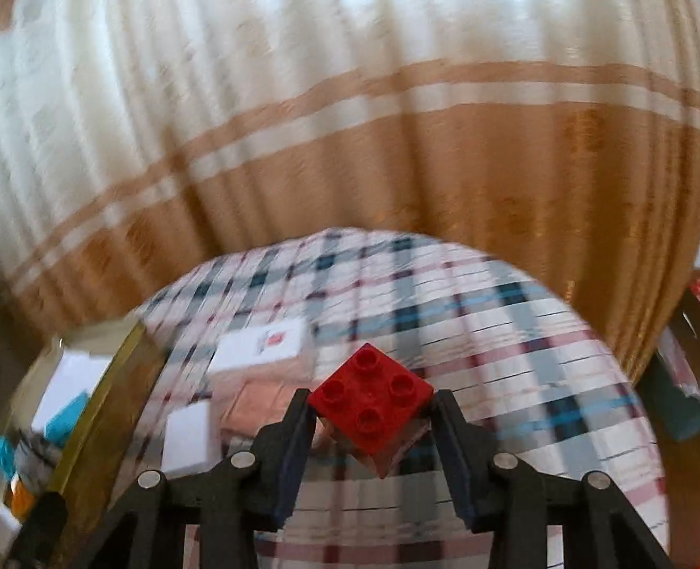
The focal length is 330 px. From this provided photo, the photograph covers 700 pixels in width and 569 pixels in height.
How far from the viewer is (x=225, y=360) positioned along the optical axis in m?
0.219

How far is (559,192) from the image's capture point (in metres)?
0.439

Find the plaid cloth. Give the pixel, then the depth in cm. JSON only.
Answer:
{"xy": [501, 351], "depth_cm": 18.1}

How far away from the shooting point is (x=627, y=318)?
17.54 inches

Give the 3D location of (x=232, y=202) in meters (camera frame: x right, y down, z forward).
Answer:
(-0.173, -0.123, 0.451)

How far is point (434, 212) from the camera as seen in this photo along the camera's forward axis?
0.434 m

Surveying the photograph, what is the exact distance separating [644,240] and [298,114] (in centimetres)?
55.3

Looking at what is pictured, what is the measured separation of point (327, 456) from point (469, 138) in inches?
17.74

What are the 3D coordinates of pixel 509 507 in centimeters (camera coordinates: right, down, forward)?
(3.3, 4.6, 5.1)

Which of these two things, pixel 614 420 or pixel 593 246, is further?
pixel 593 246

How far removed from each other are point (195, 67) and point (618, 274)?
0.727 metres

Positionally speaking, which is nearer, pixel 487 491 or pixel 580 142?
pixel 487 491

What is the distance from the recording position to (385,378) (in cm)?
10.4

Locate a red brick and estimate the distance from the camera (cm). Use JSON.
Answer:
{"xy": [371, 405], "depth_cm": 9.6}

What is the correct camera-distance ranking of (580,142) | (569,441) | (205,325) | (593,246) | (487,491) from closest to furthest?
(487,491), (569,441), (205,325), (580,142), (593,246)

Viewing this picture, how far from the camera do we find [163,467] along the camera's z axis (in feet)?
0.502

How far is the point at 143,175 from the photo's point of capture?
1.611ft

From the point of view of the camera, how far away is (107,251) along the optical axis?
1.865 ft

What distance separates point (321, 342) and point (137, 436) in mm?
178
